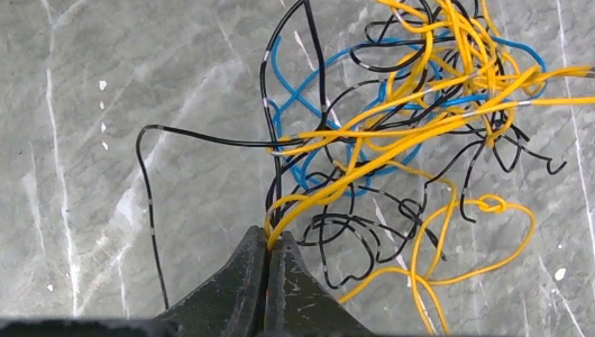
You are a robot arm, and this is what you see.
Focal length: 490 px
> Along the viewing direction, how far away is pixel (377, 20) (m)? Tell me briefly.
The estimated depth of pixel (377, 20) from the camera is 0.271 m.
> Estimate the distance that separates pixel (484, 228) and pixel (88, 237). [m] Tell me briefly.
The 3D distance between pixel (484, 228) and pixel (88, 237) comes to 0.202 m.
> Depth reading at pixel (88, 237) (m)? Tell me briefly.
Measured from the camera, pixel (88, 237) is 0.216 m away.
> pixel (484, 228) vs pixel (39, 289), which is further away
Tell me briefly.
Measured from the camera, the farther of pixel (484, 228) and pixel (39, 289) is pixel (484, 228).
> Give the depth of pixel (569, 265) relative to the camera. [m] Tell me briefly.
The depth of pixel (569, 265) is 0.273 m.
